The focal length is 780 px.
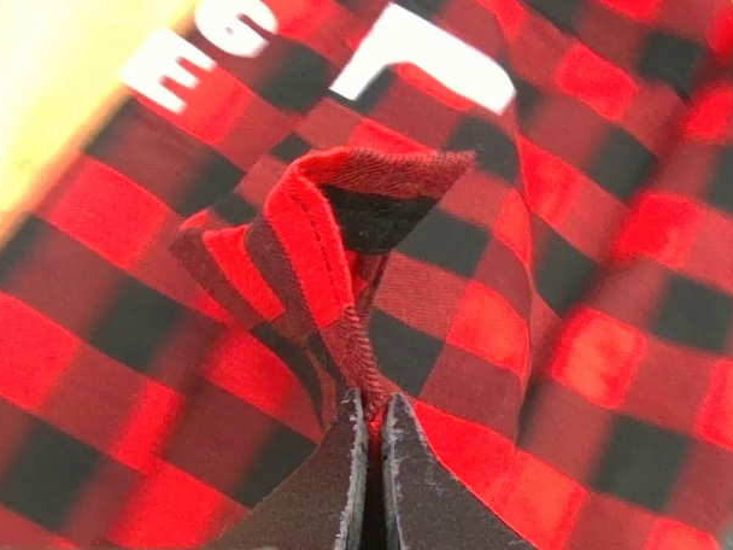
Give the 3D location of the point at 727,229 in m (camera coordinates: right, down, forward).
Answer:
(0.180, -0.022, 0.388)

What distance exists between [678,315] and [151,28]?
31.6 cm

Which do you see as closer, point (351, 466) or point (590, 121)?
point (351, 466)

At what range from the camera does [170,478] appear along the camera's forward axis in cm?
35.0

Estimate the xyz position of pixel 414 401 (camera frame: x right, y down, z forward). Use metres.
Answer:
(0.022, 0.058, 0.358)

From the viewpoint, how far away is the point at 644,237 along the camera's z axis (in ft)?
1.306

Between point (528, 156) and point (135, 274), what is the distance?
210mm

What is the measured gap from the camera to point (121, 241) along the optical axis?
0.377 meters

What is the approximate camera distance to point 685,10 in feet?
1.476

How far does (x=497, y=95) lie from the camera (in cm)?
42.8

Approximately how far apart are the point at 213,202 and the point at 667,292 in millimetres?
231

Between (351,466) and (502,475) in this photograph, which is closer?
(351,466)

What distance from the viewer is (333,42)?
0.428m

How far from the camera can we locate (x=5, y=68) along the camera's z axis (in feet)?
1.364

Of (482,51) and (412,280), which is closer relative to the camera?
(412,280)

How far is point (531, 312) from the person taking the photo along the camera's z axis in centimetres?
39.1

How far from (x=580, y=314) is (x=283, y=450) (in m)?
0.160

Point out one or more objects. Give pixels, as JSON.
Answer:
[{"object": "cloth", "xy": [332, 264]}]
